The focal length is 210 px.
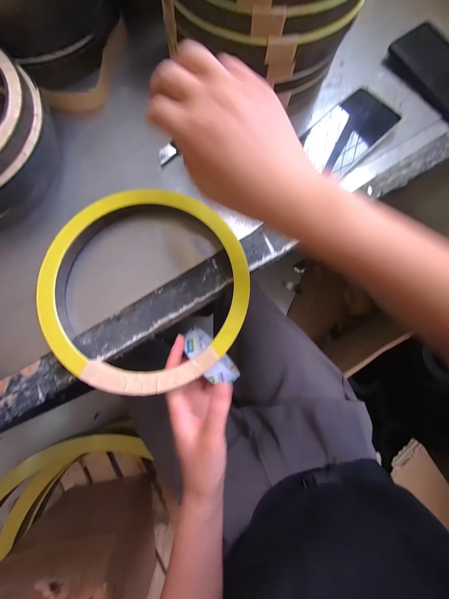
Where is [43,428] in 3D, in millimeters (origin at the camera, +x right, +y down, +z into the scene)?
(-904, 644, 1045)

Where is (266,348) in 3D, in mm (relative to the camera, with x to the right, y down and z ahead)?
(87, 102, 431)

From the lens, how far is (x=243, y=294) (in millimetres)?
230

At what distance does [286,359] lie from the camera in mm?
414

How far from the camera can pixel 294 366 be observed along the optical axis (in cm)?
40.7

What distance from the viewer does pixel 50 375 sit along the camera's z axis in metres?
0.226

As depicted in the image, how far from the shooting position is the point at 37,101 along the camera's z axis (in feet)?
0.791

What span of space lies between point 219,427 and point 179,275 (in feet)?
0.546

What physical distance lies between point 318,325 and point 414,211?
1.820 feet

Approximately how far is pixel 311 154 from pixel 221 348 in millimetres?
957

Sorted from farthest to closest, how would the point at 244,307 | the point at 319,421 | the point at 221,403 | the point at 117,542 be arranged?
the point at 117,542 → the point at 319,421 → the point at 244,307 → the point at 221,403

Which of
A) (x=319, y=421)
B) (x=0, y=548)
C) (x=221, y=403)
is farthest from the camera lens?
(x=0, y=548)

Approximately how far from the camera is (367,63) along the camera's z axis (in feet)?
1.030

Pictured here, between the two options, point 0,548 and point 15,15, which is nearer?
point 15,15

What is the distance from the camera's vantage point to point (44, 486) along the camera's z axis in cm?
69.6

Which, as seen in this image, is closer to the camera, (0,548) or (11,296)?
(11,296)

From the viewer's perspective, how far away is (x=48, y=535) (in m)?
0.649

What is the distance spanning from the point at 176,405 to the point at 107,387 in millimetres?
72

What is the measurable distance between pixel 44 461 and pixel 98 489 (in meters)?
0.209

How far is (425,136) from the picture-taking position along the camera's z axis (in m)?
0.296

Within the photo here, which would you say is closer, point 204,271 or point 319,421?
point 204,271

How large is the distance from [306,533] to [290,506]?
0.093 feet

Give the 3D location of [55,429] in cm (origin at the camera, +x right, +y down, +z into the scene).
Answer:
(-88.8, 68.4, 109.7)
